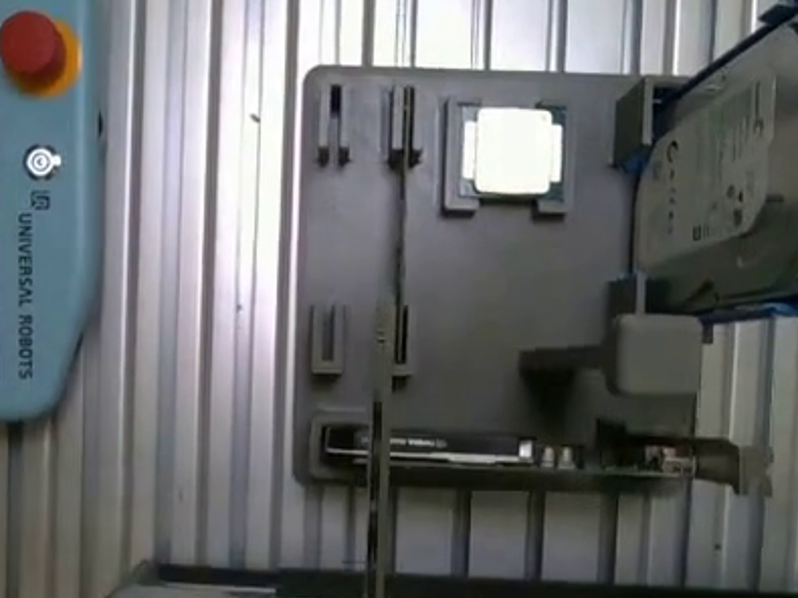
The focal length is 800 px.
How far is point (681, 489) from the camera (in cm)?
42.3
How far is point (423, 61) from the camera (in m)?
0.41
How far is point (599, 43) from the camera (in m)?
0.41
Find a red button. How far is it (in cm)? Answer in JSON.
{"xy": [29, 43], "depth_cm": 35.5}
